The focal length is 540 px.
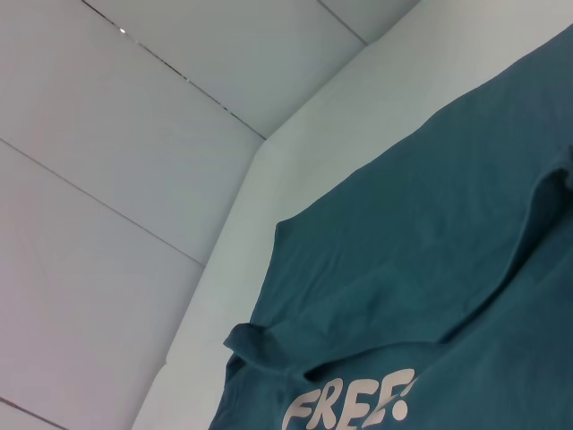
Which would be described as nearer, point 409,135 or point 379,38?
point 409,135

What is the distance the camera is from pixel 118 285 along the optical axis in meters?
1.00

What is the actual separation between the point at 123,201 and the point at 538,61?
2.631 feet

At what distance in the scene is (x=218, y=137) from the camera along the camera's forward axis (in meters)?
1.28

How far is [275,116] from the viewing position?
1297 mm

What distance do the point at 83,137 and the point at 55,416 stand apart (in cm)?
51.9

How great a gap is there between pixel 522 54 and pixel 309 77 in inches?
26.48

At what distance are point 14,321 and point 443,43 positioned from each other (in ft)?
2.56

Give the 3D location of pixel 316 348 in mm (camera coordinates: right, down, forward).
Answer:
(24, 130, 538)

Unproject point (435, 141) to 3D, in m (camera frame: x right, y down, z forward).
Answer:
(0.158, -0.084, 0.601)

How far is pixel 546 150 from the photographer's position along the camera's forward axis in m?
0.44

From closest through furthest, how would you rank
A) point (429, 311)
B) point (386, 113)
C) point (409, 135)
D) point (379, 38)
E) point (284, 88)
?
point (429, 311), point (409, 135), point (386, 113), point (379, 38), point (284, 88)

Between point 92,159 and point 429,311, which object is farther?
point 92,159

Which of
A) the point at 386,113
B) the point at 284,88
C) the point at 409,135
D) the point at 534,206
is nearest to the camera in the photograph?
the point at 534,206

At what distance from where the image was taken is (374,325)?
1.591 ft

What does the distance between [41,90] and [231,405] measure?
29.76 inches

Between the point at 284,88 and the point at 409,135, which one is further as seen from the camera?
the point at 284,88

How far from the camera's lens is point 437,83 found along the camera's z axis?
692 mm

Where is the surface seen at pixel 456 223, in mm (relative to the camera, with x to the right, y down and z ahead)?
(144, 6, 477)

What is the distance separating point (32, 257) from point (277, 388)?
57.5 cm

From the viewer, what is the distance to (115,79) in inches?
45.65

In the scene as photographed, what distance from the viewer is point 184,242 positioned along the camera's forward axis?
44.14 inches

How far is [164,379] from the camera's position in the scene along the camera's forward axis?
0.90 metres
